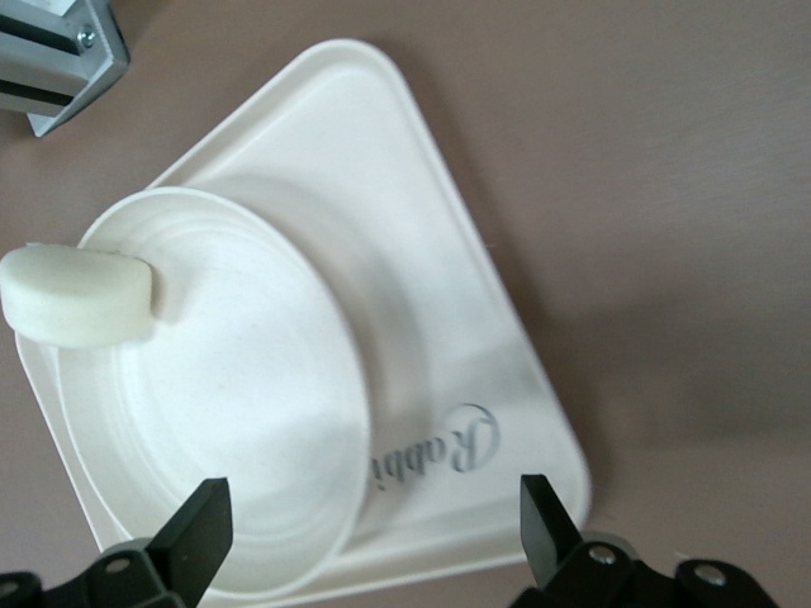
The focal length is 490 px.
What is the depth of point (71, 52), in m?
0.26
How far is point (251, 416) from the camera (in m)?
0.26
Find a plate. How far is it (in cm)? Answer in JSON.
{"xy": [229, 405], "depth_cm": 26.1}
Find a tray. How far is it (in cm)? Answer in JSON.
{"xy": [418, 291], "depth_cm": 20.6}
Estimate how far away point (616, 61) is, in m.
0.17
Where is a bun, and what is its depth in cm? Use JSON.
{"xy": [76, 298], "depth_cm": 23.0}
